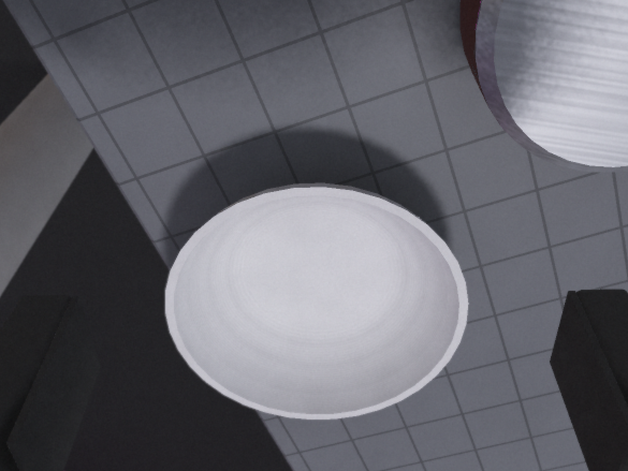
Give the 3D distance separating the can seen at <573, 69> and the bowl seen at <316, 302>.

Approximately 12.9 cm

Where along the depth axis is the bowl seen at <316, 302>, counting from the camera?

Approximately 26.4 cm

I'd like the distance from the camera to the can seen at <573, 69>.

Approximately 17.9 cm

